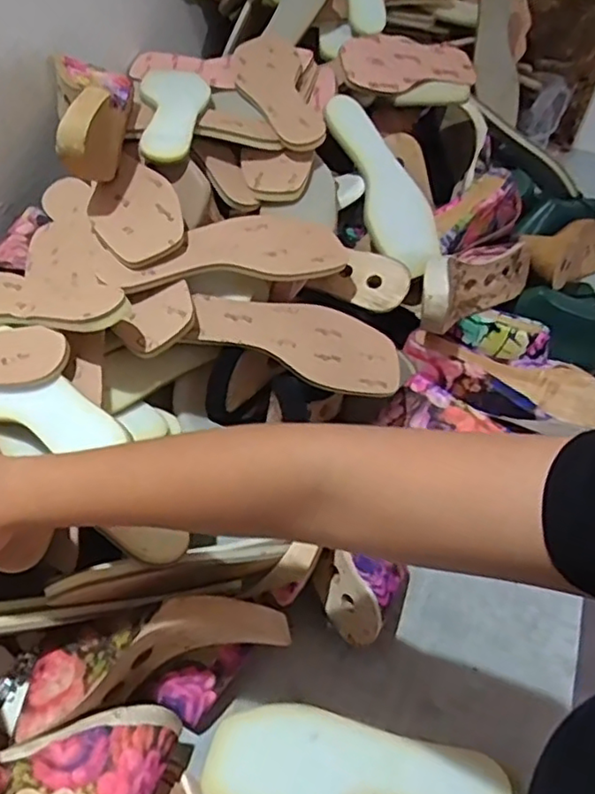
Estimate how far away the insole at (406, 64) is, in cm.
80.3
